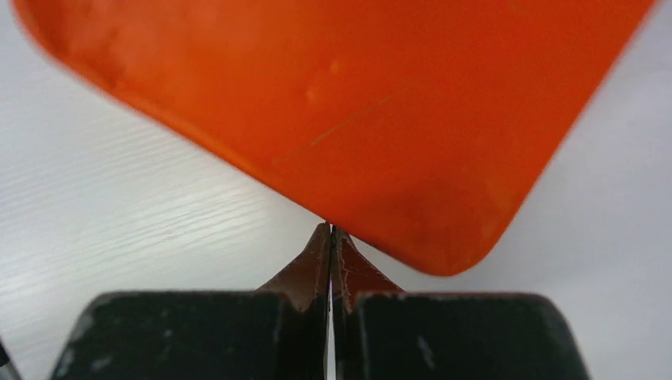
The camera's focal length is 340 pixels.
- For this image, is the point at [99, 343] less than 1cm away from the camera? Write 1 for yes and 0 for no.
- 0
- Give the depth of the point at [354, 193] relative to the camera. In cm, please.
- In this image, the depth of the point at [354, 193] is roughly 14.5cm.
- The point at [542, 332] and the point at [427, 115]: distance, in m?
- The Euclidean distance from the point at [542, 332] to the point at [427, 115] measures 0.131m.
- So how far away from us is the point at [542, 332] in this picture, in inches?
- The depth of the point at [542, 332] is 1.3in.
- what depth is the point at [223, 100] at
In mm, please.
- Seen from the camera, the point at [223, 100] lies at a depth of 141mm.
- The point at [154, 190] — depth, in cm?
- The point at [154, 190] appears at a camera distance of 17.5cm.
